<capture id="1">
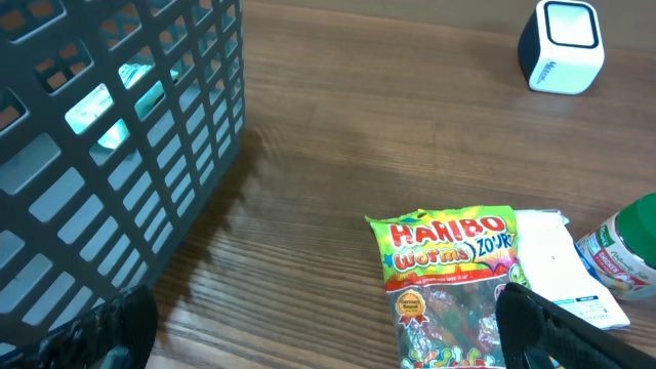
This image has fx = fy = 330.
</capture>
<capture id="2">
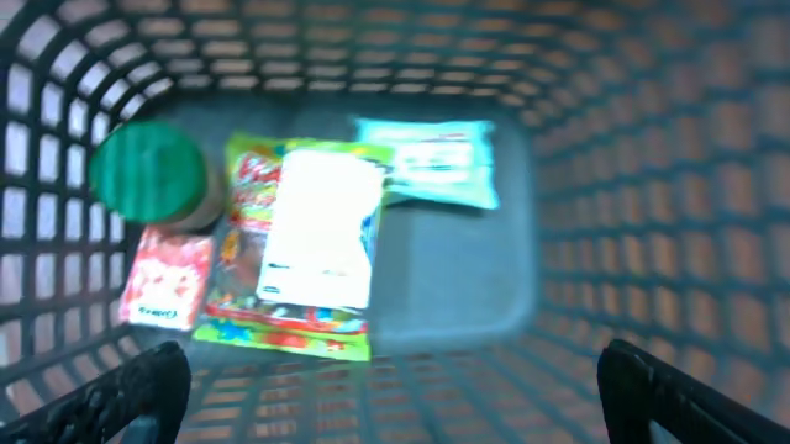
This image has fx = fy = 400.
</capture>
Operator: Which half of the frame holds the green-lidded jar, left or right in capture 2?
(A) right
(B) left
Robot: B
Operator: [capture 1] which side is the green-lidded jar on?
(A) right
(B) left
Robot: A
